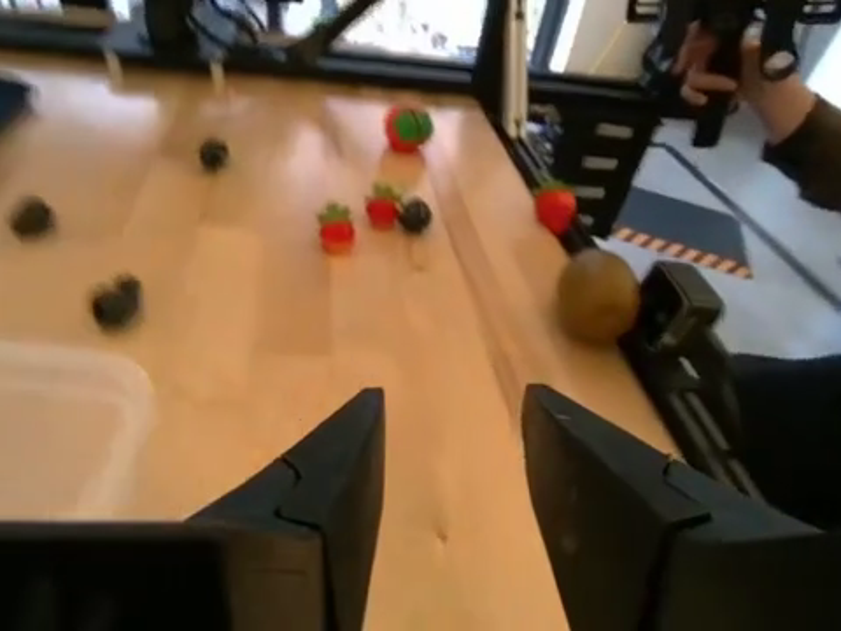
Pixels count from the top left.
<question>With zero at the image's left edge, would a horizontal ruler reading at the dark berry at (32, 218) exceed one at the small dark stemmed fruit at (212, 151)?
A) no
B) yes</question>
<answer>A) no</answer>
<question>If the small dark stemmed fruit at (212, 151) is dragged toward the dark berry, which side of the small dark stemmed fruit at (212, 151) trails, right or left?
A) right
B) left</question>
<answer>A) right</answer>
